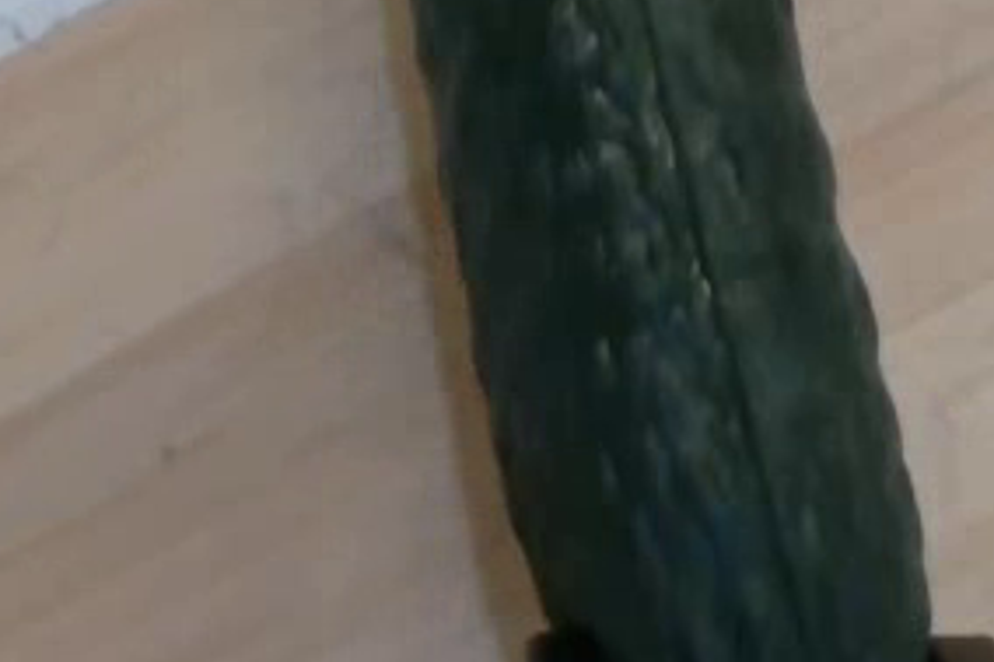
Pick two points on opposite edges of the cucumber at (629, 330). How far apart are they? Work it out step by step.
Real size ≈ 3.3 cm
Endpoints: (478, 364), (861, 278)
Apparent size = √((861 - 478)² + (364 - 278)²) = 393 px
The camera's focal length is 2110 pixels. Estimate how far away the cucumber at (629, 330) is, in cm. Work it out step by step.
Distance = focal length · real size / apparent size = 2110 · 3.3 / 393 = 17.7 cm
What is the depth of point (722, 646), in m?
0.166
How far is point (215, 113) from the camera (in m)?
0.286
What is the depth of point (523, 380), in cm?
18.1
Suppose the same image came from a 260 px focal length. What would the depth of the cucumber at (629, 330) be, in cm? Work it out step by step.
Distance = focal length · real size / apparent size = 260 · 3.3 / 393 = 2.2 cm
